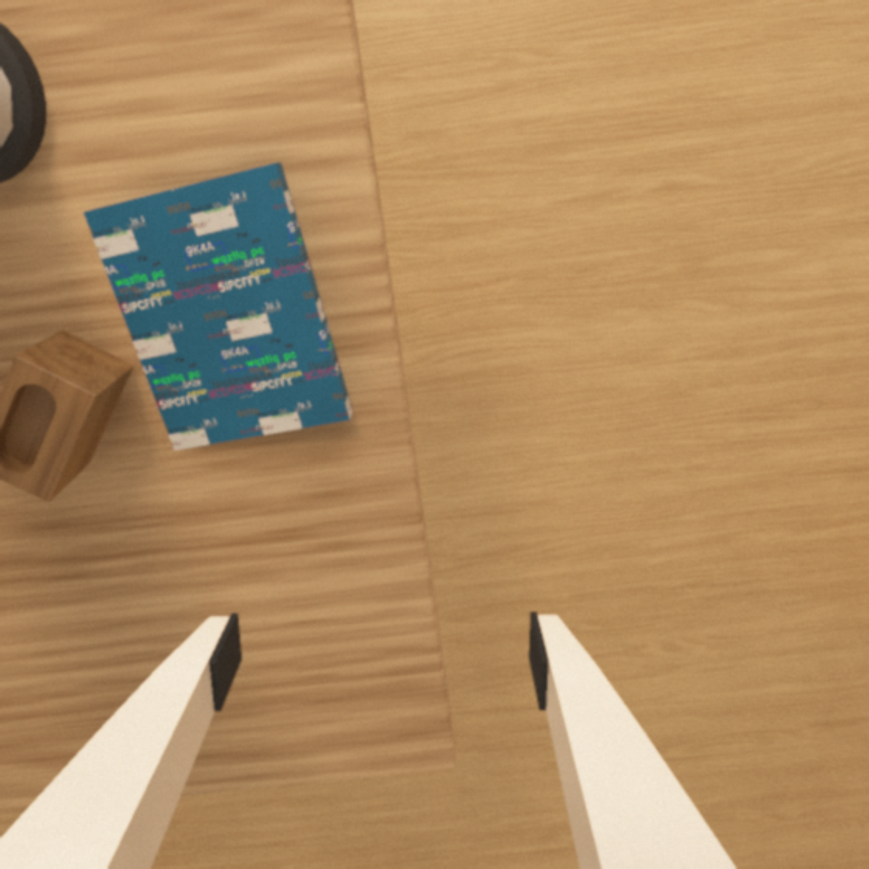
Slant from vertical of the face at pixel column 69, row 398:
90 deg
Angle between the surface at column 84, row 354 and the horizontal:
90 deg
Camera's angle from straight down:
21 deg
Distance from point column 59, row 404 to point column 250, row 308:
4.4 inches
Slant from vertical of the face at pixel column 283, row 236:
81 deg
